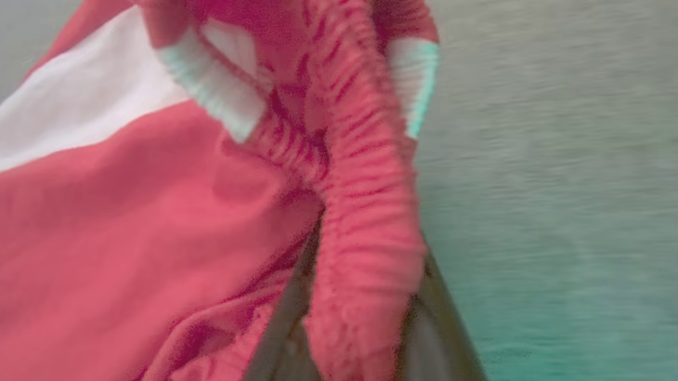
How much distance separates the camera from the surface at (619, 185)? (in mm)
115 mm.
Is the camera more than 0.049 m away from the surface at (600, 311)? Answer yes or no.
Yes.
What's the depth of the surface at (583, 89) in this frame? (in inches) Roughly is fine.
5 in.
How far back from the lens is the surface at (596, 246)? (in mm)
112 mm.
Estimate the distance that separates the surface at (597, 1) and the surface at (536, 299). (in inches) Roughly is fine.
4 in.
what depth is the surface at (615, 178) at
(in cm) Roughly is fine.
12 cm.
